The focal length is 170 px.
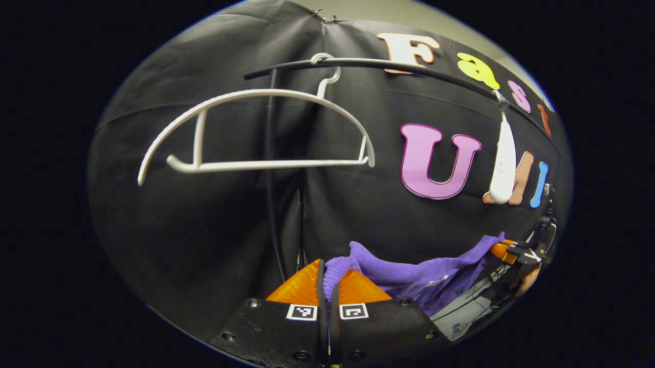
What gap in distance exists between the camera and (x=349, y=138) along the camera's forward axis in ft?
1.817

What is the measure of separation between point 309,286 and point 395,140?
1.789 ft

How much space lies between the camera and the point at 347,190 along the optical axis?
60.0cm

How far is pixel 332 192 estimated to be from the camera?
2.031ft

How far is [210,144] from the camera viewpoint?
24.4 centimetres

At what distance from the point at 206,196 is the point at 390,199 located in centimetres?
56.1

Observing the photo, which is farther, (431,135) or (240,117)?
(431,135)

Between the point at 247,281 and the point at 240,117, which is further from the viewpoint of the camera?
the point at 247,281

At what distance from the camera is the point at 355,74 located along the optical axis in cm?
47.5

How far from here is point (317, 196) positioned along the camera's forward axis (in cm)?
64.5

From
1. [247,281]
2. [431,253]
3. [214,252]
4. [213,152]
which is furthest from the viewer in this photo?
[431,253]

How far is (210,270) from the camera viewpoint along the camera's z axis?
0.291 metres

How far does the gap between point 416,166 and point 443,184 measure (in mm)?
135

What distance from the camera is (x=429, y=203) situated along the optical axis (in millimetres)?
517

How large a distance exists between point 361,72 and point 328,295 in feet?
2.293

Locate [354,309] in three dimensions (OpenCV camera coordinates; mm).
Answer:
(14, 72, 60)

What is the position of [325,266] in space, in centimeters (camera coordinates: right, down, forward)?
(-0.1, 7.6, 12.2)
